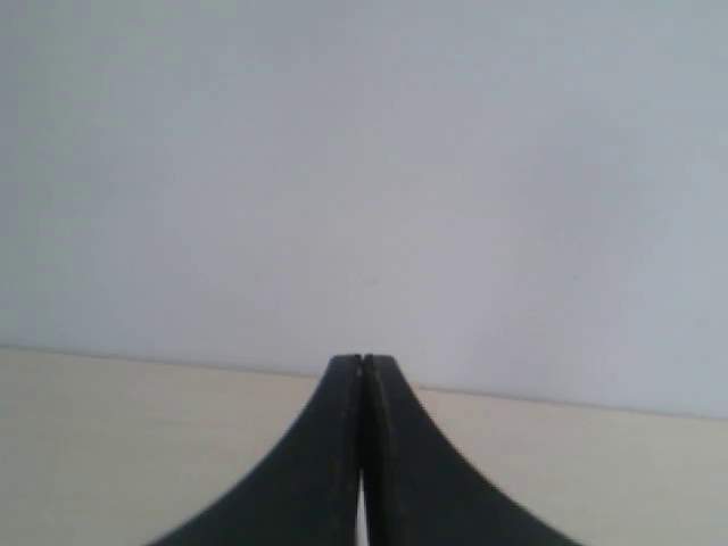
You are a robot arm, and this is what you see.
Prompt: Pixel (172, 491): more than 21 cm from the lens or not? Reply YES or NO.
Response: YES

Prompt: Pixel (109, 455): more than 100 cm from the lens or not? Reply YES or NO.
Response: NO

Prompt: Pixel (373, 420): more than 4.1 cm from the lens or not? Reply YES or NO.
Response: YES

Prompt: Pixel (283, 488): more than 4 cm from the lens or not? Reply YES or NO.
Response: YES

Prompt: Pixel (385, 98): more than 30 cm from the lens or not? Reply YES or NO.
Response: YES

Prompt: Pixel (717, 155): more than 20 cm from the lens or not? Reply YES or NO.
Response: YES

